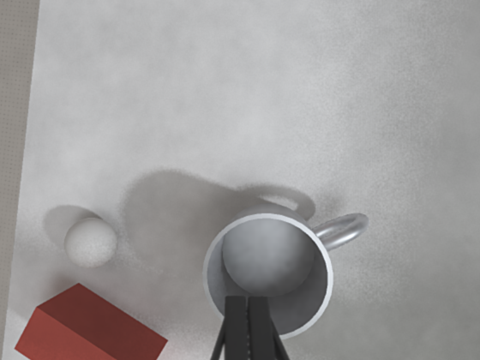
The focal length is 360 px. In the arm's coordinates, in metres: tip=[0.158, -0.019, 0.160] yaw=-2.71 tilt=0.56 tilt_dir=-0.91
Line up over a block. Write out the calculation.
Block: at (91, 345)
Where the gripper would land: (261, 224)
Gap right in the picture ≈ -0.122 m
Gap up in the picture ≈ -0.088 m
Picture right, in the arm's axes = (cos(yaw), sin(yaw)) = (cos(-2.71), sin(-2.71)) = (-0.908, -0.418)
Picture up, in the arm's axes = (-sin(yaw), cos(yaw)) = (0.418, -0.908)
Move = gap right × picture right + gap up × picture up = -0.122 × (-0.908, -0.418) + (-0.088) × (0.418, -0.908) = (0.074, 0.131) m
New position = tip + move = (0.158, -0.019) + (0.074, 0.131) = (0.232, 0.112) m
Distance to move = √(0.074² + 0.131²) = 0.150 m
Already lined up (within 0.02 m)? 0.150 ≥ 0.02, so no
